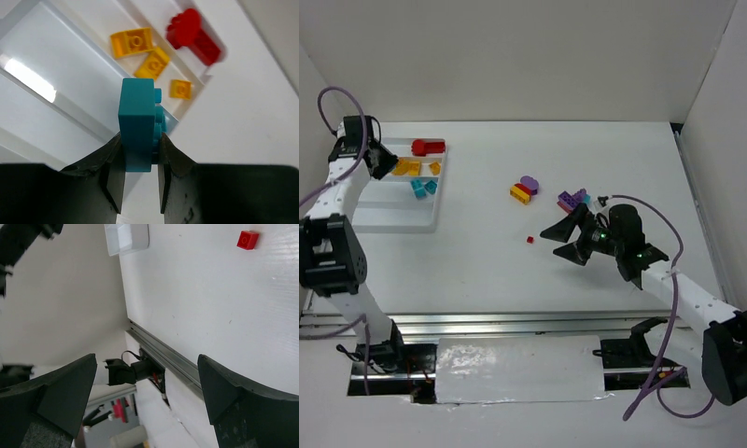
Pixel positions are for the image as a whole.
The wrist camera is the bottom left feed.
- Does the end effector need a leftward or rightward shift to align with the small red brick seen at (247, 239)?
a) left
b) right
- b
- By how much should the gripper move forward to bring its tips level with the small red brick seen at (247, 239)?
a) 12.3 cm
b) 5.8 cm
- a
